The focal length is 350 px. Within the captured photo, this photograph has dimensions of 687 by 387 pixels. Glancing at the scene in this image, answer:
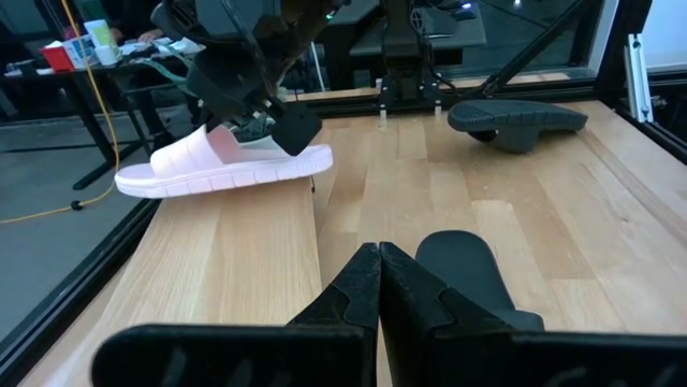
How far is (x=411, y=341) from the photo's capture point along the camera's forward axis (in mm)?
69

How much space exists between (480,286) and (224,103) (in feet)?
0.887

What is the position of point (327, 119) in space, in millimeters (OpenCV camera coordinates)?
(-39, -165, 730)

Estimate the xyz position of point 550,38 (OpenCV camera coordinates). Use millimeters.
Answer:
(353, -278, 597)

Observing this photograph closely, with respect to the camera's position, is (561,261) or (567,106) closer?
(561,261)

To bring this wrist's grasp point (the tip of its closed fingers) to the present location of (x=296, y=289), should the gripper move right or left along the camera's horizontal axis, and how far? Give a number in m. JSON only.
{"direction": "left", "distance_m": 0.053}

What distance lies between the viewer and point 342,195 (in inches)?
19.36

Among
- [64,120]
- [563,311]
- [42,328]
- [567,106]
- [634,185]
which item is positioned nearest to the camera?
[563,311]

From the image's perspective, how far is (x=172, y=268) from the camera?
340 mm

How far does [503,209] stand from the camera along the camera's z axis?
425mm

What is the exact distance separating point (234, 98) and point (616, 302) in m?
0.376

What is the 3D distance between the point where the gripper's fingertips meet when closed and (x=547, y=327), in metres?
0.257

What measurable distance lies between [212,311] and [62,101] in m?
3.880

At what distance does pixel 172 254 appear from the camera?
0.358 m

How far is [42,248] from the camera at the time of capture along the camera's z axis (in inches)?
73.62

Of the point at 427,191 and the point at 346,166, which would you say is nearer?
the point at 427,191

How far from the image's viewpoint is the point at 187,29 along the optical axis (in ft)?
0.931

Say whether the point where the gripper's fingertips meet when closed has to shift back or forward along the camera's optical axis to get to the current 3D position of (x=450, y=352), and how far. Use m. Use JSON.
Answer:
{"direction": "back", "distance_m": 0.059}

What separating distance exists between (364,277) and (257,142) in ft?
1.488

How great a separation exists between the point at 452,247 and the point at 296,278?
0.498 ft

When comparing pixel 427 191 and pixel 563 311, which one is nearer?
pixel 563 311

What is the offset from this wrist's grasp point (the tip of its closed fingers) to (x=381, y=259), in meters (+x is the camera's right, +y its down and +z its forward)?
(-0.001, -0.003, -0.020)

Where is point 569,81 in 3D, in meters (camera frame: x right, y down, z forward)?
(0.438, -0.231, 0.678)

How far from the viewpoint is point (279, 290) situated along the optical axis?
11.87 inches

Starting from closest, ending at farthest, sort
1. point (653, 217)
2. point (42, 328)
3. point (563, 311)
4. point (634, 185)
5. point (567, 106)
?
point (563, 311) → point (42, 328) → point (653, 217) → point (634, 185) → point (567, 106)

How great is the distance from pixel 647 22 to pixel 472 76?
0.301 meters

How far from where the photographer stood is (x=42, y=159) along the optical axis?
112.59 inches
